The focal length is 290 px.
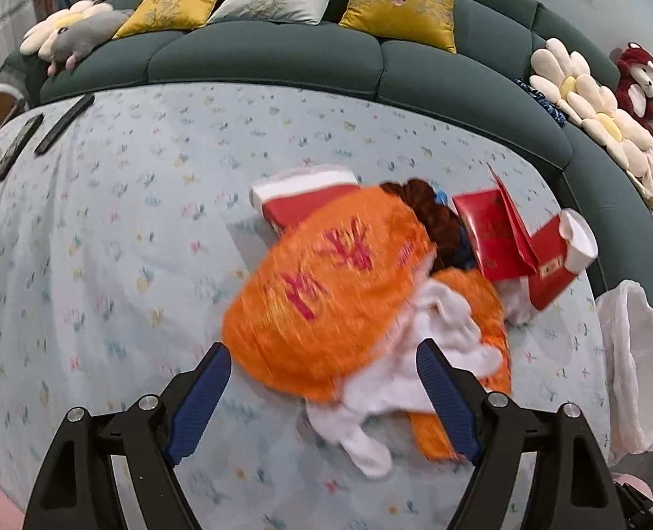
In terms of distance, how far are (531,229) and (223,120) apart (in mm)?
385

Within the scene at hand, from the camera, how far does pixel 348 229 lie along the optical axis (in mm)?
161

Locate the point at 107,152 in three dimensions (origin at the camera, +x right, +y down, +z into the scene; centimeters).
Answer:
(-25.9, -13.4, 24.5)

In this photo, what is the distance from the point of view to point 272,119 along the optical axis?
0.984 feet

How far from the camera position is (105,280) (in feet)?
0.567

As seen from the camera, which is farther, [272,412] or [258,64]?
[258,64]

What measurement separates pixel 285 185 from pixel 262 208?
25 mm

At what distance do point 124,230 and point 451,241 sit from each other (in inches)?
10.47

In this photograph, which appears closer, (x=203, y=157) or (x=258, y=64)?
(x=203, y=157)

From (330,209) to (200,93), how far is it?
12.34 inches

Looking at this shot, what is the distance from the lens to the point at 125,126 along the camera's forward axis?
27.3 cm

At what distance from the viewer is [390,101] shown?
64.5 cm

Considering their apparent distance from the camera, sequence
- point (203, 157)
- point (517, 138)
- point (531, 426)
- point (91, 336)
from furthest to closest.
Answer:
point (517, 138) → point (203, 157) → point (91, 336) → point (531, 426)

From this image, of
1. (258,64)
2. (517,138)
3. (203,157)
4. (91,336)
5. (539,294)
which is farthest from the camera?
(517,138)

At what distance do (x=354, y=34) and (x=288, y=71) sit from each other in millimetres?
334

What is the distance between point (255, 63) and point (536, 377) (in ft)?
2.723

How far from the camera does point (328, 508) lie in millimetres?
123

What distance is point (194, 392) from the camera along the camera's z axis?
79 millimetres

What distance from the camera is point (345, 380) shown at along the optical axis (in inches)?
5.52

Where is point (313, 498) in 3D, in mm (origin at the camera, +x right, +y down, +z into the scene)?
(-7, 137, 126)

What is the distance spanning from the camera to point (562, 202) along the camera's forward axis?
672 millimetres

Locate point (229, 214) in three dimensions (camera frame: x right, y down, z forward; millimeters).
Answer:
(-79, -42, 221)

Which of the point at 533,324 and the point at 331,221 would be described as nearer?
the point at 331,221
